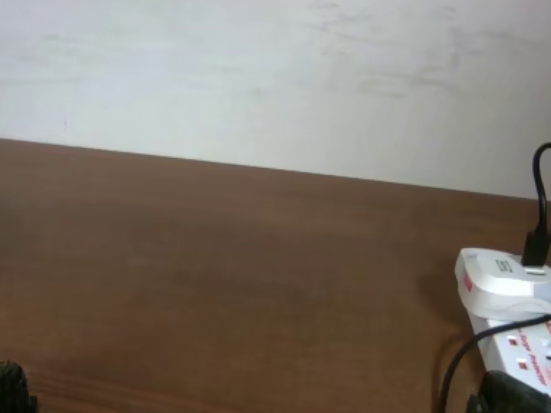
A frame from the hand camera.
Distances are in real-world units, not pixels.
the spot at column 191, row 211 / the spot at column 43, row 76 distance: 30.0 cm
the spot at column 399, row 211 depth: 54.8 cm
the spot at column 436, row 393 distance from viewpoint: 31.3 cm
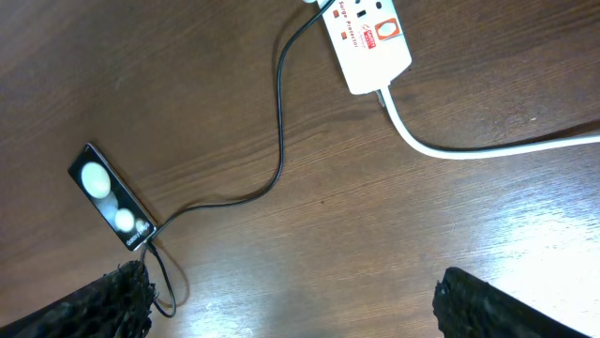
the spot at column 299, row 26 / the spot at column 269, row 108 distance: 9.7 cm
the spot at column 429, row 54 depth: 30.8 cm
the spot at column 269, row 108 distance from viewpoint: 36.6 cm
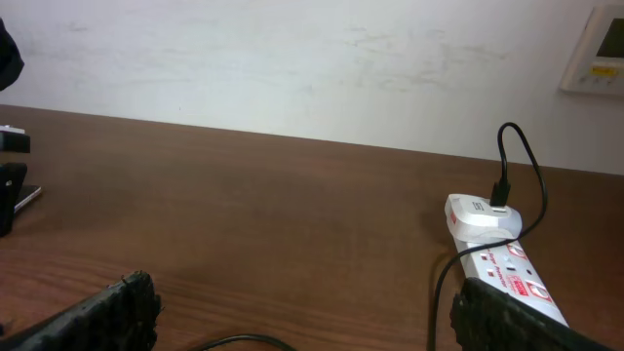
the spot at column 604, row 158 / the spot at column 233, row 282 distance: 66.5 cm
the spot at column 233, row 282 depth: 31.0 cm
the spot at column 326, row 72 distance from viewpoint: 56.8 cm
